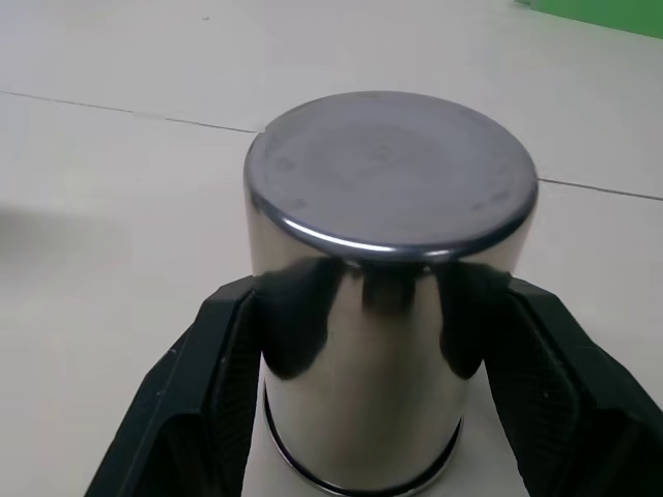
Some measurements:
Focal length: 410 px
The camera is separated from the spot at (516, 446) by 76 millimetres.
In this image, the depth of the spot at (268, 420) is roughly 114 millimetres.
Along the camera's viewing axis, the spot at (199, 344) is 67 millimetres out.
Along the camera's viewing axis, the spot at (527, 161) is 79 millimetres out.
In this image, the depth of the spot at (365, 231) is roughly 63 millimetres.
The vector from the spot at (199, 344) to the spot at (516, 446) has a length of 61 millimetres.
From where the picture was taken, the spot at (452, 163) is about 77 millimetres away.
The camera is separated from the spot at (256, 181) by 70 millimetres.
